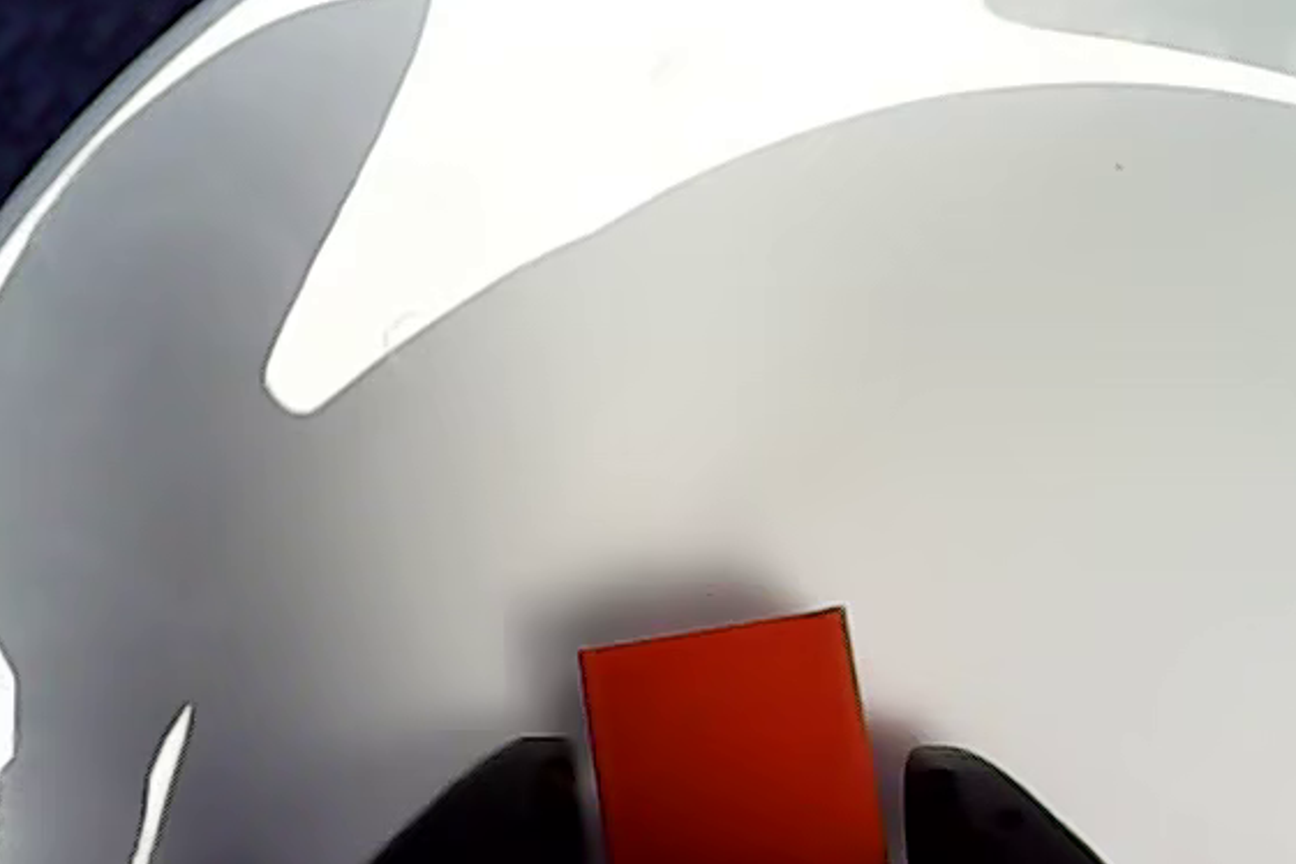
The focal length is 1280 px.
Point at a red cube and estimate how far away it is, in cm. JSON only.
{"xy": [735, 777], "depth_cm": 9.9}
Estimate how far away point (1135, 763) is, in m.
0.12
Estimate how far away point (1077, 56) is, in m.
0.11
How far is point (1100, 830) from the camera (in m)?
0.12
